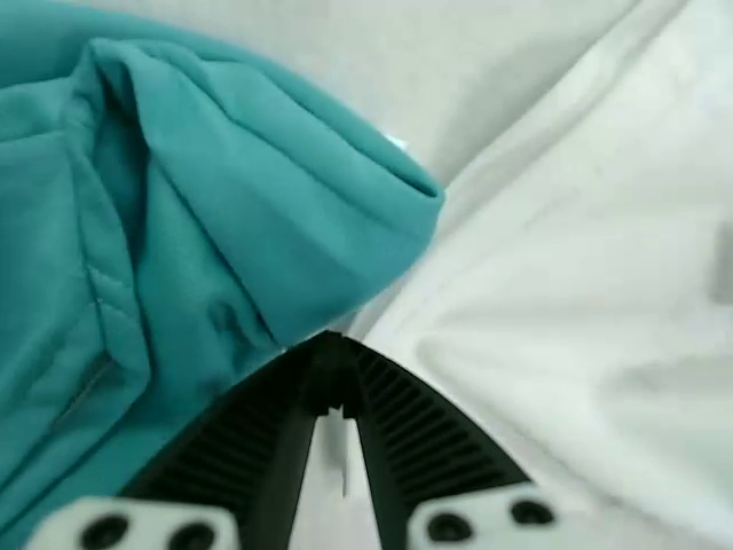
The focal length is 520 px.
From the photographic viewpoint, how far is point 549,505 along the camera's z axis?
0.07 metres

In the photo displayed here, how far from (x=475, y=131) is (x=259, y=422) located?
0.09 meters

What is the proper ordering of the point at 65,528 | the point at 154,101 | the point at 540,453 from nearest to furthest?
the point at 65,528
the point at 154,101
the point at 540,453

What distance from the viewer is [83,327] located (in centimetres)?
11.2

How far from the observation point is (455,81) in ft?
0.43

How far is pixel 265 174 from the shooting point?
102 mm

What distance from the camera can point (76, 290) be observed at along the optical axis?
0.11m

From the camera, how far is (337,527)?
0.18 meters

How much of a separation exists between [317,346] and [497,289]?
5.7 cm

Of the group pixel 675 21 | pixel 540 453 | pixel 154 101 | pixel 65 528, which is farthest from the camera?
pixel 540 453

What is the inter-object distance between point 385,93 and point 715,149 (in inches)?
3.37

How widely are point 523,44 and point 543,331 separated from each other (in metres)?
0.08

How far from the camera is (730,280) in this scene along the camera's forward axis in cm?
14.6

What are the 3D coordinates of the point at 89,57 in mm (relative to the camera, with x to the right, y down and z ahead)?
(-53, -41, 99)

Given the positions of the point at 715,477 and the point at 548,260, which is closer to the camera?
the point at 548,260

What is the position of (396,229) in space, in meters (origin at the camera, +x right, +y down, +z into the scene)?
(0.006, -0.009, 0.104)

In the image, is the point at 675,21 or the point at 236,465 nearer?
the point at 236,465

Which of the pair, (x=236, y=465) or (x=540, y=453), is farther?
(x=540, y=453)

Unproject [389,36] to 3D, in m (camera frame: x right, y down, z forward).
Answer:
(0.006, -0.058, 0.127)

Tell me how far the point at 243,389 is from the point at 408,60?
87 mm

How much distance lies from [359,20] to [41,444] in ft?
0.42

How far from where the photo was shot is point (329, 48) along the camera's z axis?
0.13m

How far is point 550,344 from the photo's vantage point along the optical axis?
0.507ft
